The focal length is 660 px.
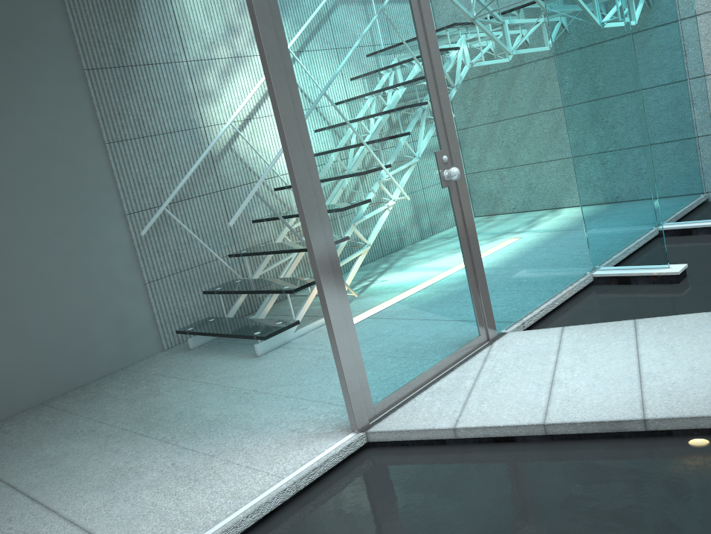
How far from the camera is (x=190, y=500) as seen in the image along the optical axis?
1971 millimetres

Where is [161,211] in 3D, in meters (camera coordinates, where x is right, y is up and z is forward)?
(-1.10, 0.32, 3.73)

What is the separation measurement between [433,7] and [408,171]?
2.21ft

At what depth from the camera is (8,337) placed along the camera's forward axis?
3.26 metres

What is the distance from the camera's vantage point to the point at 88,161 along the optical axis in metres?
3.56

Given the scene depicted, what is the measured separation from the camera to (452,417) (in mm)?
2103

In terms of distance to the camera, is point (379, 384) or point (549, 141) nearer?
point (379, 384)

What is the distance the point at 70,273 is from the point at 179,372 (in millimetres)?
809

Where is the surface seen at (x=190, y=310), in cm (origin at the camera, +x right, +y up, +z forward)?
(-99, -26, 397)

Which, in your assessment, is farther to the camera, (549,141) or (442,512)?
(549,141)

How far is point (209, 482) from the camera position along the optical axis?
81.1 inches

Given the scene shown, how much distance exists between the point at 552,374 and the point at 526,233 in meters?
0.87

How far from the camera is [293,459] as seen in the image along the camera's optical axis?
6.81 ft

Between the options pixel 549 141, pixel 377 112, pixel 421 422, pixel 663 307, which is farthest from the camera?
pixel 549 141

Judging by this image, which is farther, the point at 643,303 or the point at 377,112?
the point at 643,303

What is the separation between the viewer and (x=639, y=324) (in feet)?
8.22

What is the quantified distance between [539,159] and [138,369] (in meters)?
2.33

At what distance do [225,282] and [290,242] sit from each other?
1.57 ft

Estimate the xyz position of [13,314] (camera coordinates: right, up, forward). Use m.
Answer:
(-1.69, -0.23, 3.28)

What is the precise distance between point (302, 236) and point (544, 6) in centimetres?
220

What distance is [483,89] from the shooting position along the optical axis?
8.99ft

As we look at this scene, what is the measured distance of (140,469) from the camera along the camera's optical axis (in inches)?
89.5

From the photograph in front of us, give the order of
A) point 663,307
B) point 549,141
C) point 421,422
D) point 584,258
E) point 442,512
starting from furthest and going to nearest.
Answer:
1. point 584,258
2. point 549,141
3. point 663,307
4. point 421,422
5. point 442,512
